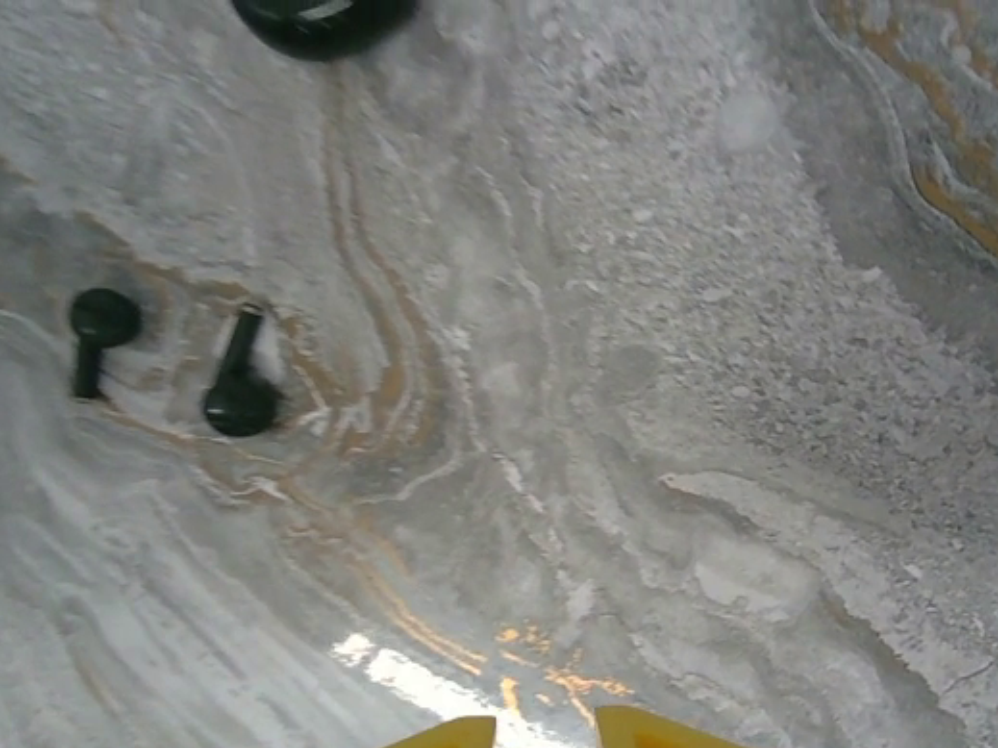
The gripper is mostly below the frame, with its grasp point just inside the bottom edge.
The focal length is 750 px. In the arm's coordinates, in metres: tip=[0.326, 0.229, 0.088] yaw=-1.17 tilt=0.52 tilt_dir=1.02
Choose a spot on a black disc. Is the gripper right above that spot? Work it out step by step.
Black disc: at (310, 29)
Where the gripper would land: (545, 746)
Offset right in the picture ≈ -0.067 m
Offset up in the picture ≈ 0.128 m
Picture right, in the arm's axes = (cos(yaw), sin(yaw)) = (cos(-1.17), sin(-1.17)) = (0.390, -0.921)
Picture up, in the arm's axes = (-sin(yaw), cos(yaw)) = (0.921, 0.390)
Move = offset right × picture right + offset up × picture up = -0.067 × (0.390, -0.921) + 0.128 × (0.921, 0.390) = (0.092, 0.112) m
Target = tip + move = (0.326, 0.229) + (0.092, 0.112) = (0.418, 0.341) m
Distance to move = √(0.092² + 0.112²) = 0.145 m
Lined up (within 0.02 m)? 0.145 ≥ 0.02, so no
